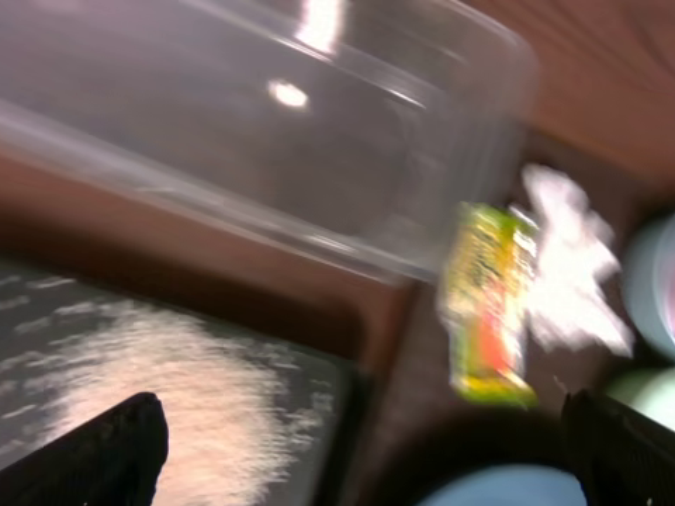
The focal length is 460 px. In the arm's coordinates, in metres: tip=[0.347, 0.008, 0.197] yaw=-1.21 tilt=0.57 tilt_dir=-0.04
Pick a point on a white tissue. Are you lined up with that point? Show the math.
White tissue: pixel (573, 318)
Going straight down, the gripper lands at: (283, 325)
Error right in the picture ≈ 0.197 m
Error up in the picture ≈ 0.004 m
Picture right, in the arm's axes = (cos(yaw), sin(yaw)) = (cos(-1.21), sin(-1.21)) = (0.353, -0.936)
Picture up, in the arm's axes = (-sin(yaw), cos(yaw)) = (0.936, 0.353)
Move = error right * picture right + error up * picture up = 0.197 * (0.353, -0.936) + 0.004 * (0.936, 0.353) = (0.073, -0.183) m
Goal = tip + move = (0.347, 0.008) + (0.073, -0.183) = (0.420, -0.175) m
Distance to move = sqrt(0.073^2 + (-0.183)^2) = 0.197 m
Lined up (within 0.02 m)? 0.197 >= 0.02, so no
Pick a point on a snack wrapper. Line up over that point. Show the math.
Snack wrapper: pixel (488, 276)
Going straight down, the gripper lands at: (283, 325)
Error right in the picture ≈ 0.139 m
Error up in the picture ≈ 0.033 m
Picture right, in the arm's axes = (cos(yaw), sin(yaw)) = (cos(-1.21), sin(-1.21)) = (0.353, -0.936)
Picture up, in the arm's axes = (-sin(yaw), cos(yaw)) = (0.936, 0.353)
Move = error right * picture right + error up * picture up = 0.139 * (0.353, -0.936) + 0.033 * (0.936, 0.353) = (0.080, -0.118) m
Goal = tip + move = (0.347, 0.008) + (0.080, -0.118) = (0.427, -0.110) m
Distance to move = sqrt(0.080^2 + (-0.118)^2) = 0.143 m
Already lined up (within 0.02 m)? 0.143 >= 0.02, so no
